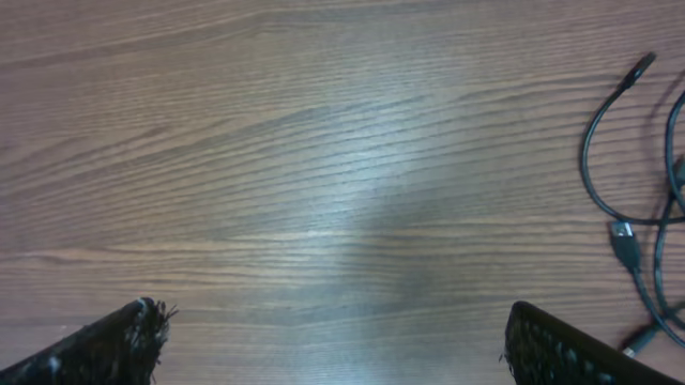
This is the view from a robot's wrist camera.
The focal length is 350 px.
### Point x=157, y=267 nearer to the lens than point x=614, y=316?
no

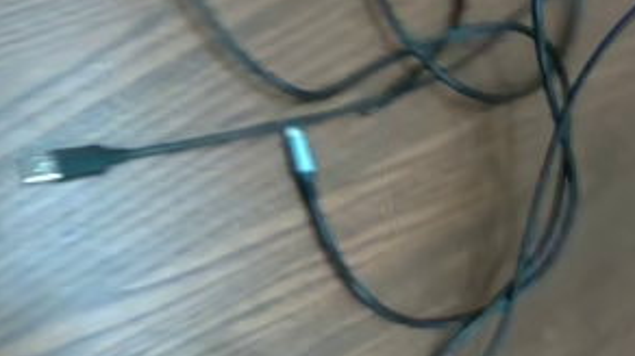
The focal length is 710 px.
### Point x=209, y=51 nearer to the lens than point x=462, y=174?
yes

